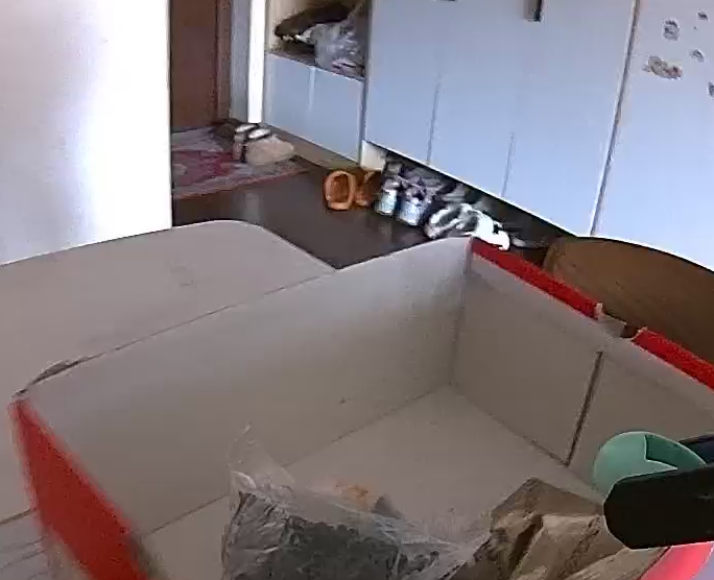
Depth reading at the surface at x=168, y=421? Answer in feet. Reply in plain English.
By my estimate, the surface at x=168, y=421 is 1.2 feet from the camera.
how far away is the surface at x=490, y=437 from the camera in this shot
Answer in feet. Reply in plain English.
The surface at x=490, y=437 lies at roughly 1.5 feet from the camera.
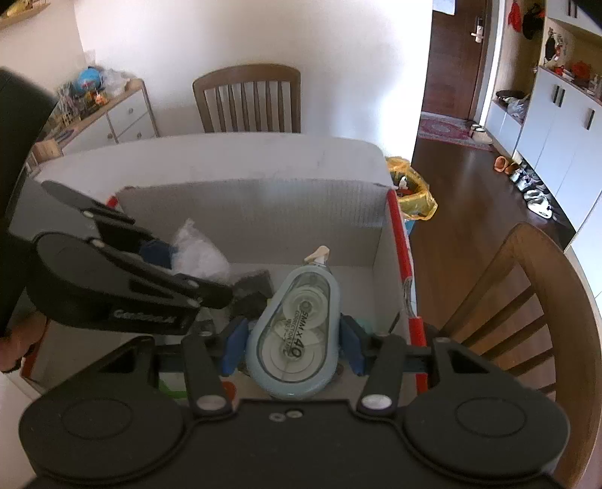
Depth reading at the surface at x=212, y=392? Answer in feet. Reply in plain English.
By my estimate, the surface at x=212, y=392 is 0.2 feet from the camera.
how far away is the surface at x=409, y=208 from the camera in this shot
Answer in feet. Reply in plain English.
The surface at x=409, y=208 lies at roughly 3.6 feet from the camera.
